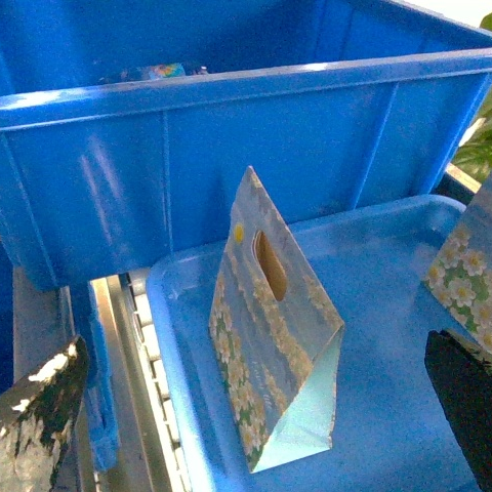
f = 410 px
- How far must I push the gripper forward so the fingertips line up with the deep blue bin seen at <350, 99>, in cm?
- ~25.9 cm
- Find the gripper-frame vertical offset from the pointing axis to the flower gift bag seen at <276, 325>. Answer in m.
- down 0.068 m
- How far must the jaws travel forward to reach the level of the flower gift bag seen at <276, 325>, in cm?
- ~8.7 cm
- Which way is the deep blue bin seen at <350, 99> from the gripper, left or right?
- right
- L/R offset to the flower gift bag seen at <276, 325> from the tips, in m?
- right 0.017 m
